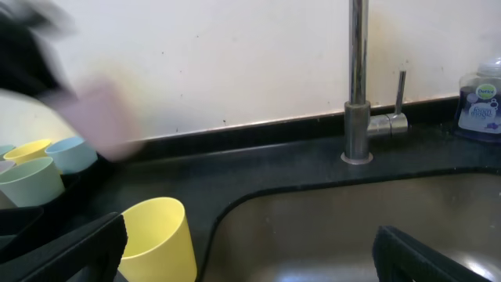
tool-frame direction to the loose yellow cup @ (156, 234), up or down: down
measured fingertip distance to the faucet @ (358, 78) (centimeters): 31.9
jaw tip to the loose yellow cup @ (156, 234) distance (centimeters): 21.1
